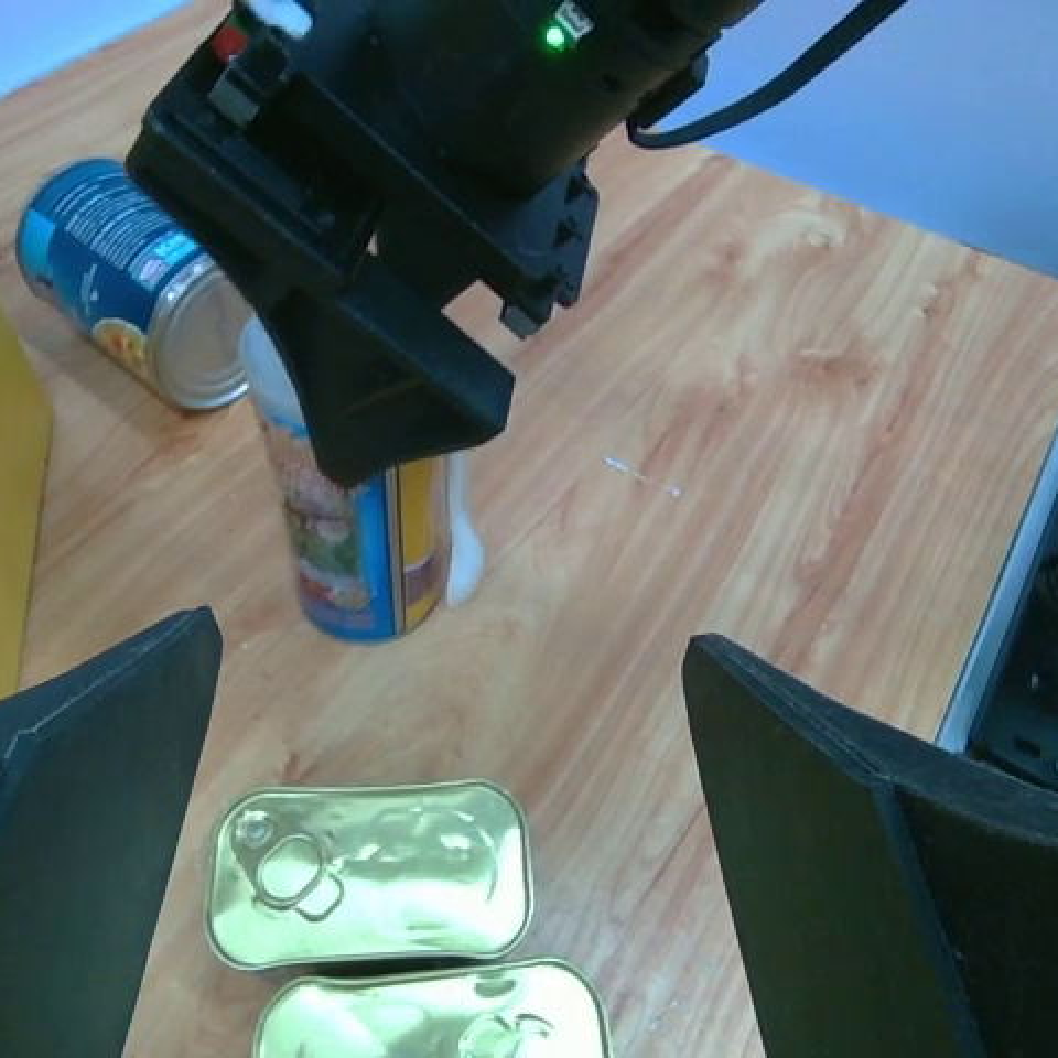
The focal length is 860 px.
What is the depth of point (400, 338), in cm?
19.2
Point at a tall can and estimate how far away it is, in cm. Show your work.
Position in the image: (100, 252)
Opposite edges: (40, 190), (240, 396)
Size in pixels = sqrt((240 - 40)^2 + (396 - 190)^2) = 287 px
Actual size: about 13.5 cm
Depth = focal length * actual size / size in pixels = 860 * 13.5 / 287 = 40.5 cm
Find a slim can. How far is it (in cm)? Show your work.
Position in the image: (389, 876)
Opposite edges: (211, 880), (530, 869)
Size in pixels = sqrt((530 - 211)^2 + (880 - 869)^2) = 319 px
Actual size: about 10.0 cm
Depth = focal length * actual size / size in pixels = 860 * 10.0 / 319 = 27.0 cm
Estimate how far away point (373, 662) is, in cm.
36.4
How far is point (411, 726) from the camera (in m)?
0.348
